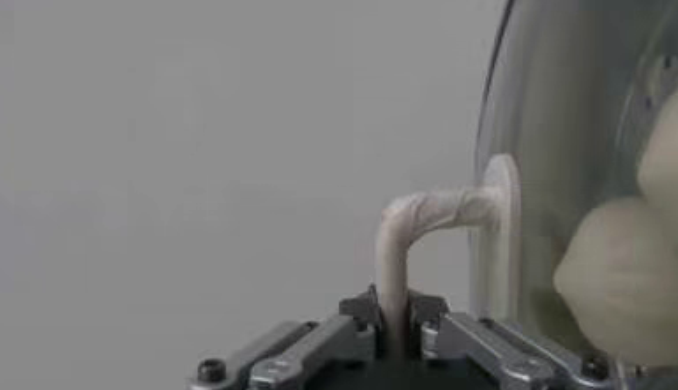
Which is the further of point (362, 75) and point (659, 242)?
point (362, 75)

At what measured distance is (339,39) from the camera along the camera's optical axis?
1.672ft

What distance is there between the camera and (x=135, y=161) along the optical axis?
510 millimetres

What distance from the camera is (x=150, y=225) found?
0.516 meters

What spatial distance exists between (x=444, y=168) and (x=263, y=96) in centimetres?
17.3

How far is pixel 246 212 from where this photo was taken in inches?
20.39

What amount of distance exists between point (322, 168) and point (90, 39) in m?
0.227

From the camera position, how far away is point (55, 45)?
1.627 ft

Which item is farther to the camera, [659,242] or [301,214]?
[301,214]

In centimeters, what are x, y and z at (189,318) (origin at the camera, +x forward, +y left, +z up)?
(52.2, 13.2, -10.9)

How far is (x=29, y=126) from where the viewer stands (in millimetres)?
502

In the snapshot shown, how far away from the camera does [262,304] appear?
52.3cm

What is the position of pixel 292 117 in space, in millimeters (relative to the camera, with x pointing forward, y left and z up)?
(513, 41, 69)

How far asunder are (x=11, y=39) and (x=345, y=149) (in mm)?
299

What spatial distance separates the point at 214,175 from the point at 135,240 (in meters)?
0.090

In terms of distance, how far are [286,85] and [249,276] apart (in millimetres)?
172

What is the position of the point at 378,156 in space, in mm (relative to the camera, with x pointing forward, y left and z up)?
(519, -36, 35)

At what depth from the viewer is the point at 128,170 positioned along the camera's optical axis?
51.1cm

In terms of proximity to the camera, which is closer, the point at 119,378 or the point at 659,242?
the point at 659,242

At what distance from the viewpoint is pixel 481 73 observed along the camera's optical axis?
1.697 ft

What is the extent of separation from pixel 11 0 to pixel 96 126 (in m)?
0.125
